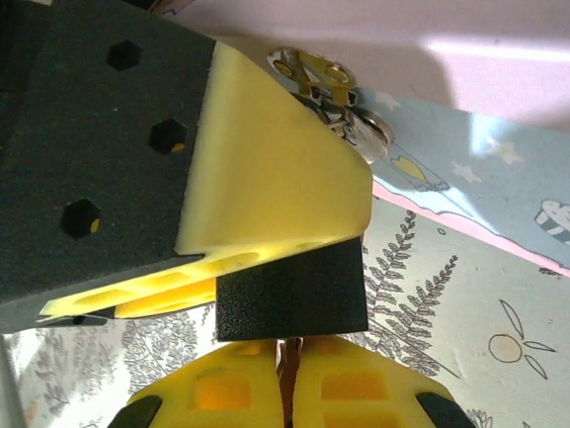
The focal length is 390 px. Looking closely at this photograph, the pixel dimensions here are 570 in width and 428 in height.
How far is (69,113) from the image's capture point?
0.202ft

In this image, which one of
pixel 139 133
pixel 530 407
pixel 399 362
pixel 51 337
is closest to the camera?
pixel 139 133

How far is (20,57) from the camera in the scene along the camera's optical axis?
7.0 cm

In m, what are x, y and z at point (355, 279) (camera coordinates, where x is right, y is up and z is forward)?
(0.015, -0.014, 0.083)

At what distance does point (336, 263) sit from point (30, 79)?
66 millimetres

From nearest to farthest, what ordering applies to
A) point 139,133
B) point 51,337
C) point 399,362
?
point 139,133 < point 399,362 < point 51,337

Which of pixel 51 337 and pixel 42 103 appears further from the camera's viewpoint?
pixel 51 337

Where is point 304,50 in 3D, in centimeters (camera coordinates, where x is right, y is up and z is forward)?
(0.4, 3.3, 7.6)

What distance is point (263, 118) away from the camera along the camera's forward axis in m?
0.064

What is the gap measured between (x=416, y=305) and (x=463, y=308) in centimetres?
1.5

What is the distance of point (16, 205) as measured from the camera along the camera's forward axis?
0.058m

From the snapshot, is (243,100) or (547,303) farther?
(547,303)

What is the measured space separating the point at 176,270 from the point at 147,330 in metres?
0.179

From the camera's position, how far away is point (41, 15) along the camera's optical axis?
7.3 centimetres

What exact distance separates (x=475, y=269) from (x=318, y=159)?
0.083 m

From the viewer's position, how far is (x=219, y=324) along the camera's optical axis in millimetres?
82

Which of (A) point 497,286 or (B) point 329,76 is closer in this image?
(B) point 329,76

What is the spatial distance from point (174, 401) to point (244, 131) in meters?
0.046

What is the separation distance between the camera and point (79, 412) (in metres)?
0.236

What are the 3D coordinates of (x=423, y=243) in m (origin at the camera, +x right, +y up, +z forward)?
(0.049, -0.011, 0.138)

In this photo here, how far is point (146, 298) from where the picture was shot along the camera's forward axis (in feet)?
0.291

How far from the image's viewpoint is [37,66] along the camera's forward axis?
65mm
